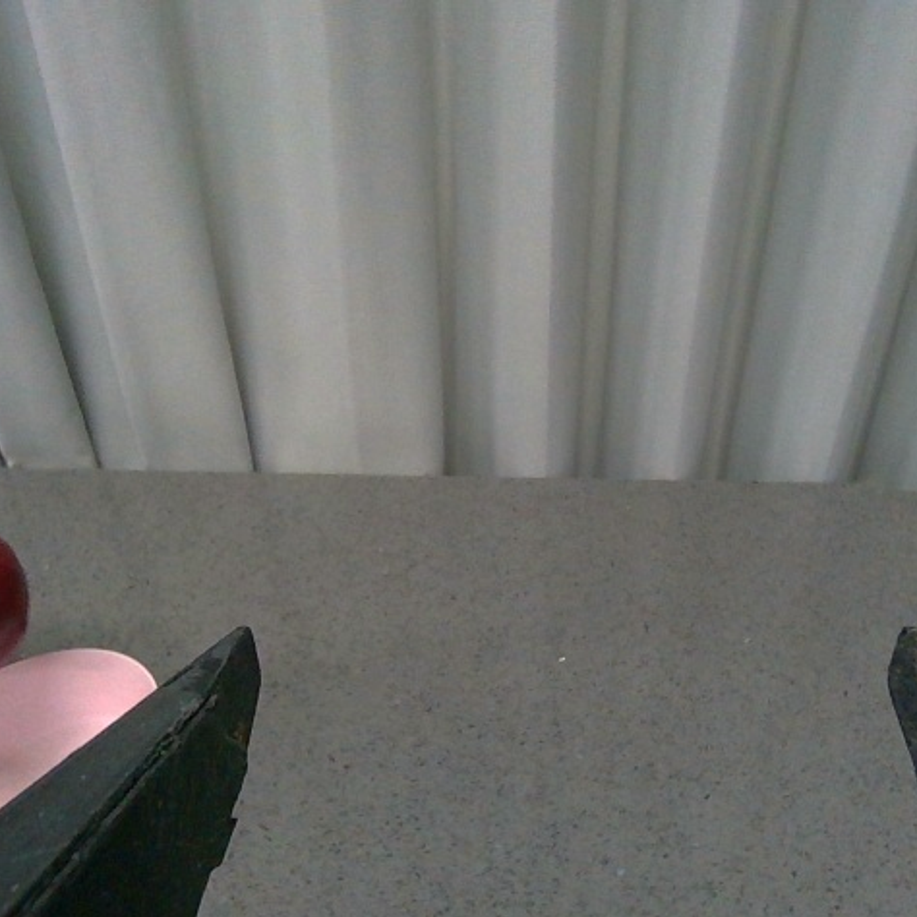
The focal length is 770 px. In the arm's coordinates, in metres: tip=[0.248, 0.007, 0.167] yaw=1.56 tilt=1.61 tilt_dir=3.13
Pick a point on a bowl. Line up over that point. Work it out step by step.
Bowl: at (10, 753)
Where the gripper would land: below the image
Error right in the image: about -0.278 m
Error up in the image: about 0.219 m
Image right, in the arm's axes = (cos(yaw), sin(yaw)) = (cos(1.56), sin(1.56)) = (0.011, 1.000)
Image up, in the arm's axes = (-sin(yaw), cos(yaw)) = (-1.000, 0.011)
Move = error right * image right + error up * image up = -0.278 * (0.011, 1.000) + 0.219 * (-1.000, 0.011) = (-0.222, -0.276) m
Goal = tip + move = (0.248, 0.007) + (-0.222, -0.276) = (0.026, -0.269) m
Distance to move = sqrt((-0.222)^2 + (-0.276)^2) = 0.354 m
Already lined up (within 0.02 m)? 0.354 >= 0.02, so no
